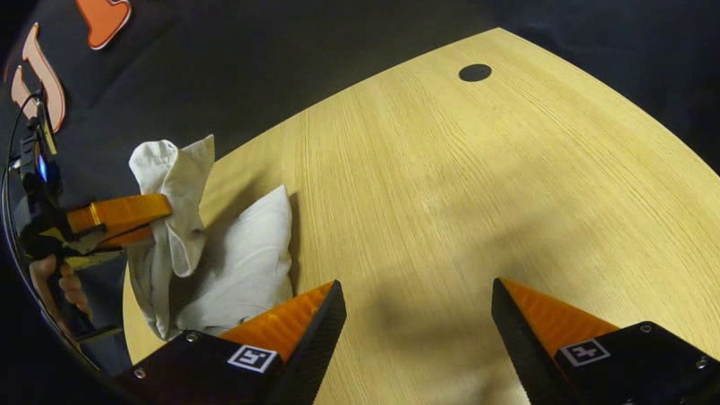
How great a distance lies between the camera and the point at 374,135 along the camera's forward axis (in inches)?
16.33

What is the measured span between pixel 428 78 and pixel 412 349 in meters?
0.45

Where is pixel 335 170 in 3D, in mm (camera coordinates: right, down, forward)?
(-35, -52, 411)

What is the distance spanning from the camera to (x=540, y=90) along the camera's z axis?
30.3 centimetres

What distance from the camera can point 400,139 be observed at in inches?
15.03

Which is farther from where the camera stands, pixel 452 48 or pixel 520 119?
pixel 452 48

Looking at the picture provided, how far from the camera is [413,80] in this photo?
1.476 feet

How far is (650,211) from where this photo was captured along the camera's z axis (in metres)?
0.16

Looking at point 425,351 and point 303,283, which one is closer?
point 425,351

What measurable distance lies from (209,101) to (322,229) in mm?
391

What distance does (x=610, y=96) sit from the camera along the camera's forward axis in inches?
9.35

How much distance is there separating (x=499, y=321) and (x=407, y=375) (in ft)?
0.45

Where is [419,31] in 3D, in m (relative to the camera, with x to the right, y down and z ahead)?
(0.098, -0.358, 0.436)

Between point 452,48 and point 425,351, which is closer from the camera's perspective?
point 425,351

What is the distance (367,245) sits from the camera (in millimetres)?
313

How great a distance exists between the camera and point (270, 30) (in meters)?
0.39

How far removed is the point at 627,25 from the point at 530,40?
221 mm
